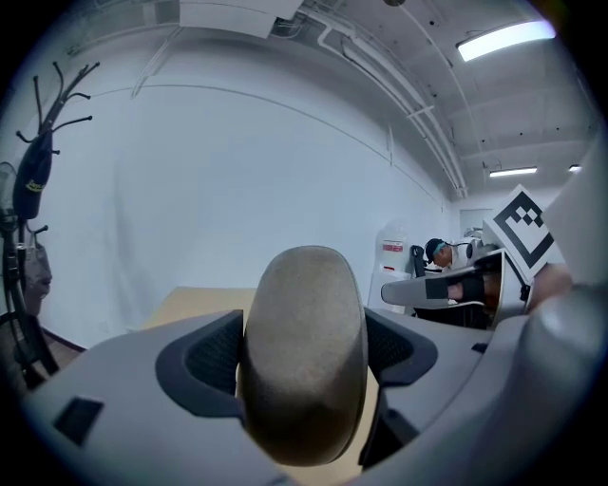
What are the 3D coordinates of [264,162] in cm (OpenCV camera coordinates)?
(-28.2, -56.8, 94.8)

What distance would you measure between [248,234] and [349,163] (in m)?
1.17

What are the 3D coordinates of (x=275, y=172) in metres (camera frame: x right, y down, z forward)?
(-0.203, -0.508, 0.989)

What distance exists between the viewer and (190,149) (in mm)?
712

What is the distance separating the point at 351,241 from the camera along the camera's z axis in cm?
134.9

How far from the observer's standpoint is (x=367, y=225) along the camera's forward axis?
1.45 m

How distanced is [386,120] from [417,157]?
3.549 feet

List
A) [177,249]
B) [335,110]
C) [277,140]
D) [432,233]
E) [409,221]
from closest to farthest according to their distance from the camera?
[177,249], [277,140], [335,110], [409,221], [432,233]

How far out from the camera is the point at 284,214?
103.9 centimetres

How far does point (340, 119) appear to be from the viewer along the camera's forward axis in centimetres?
125.2

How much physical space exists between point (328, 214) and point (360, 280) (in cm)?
79.7

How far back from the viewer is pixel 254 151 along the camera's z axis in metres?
0.91

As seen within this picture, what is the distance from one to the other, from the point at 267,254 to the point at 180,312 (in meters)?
0.63

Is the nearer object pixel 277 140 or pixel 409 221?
pixel 277 140

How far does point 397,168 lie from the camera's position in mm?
1759

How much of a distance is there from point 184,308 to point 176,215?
0.57 meters

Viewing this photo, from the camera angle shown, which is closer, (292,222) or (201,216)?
(201,216)

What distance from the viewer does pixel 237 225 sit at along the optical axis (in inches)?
35.35

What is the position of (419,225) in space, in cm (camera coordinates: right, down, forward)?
(203.1, -27.6, 212.2)

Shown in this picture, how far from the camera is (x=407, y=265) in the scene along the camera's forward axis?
1958 mm

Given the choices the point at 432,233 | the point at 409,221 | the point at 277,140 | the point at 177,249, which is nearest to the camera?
the point at 177,249

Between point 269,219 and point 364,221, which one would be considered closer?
point 269,219

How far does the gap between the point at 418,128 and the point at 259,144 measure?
2.42 metres
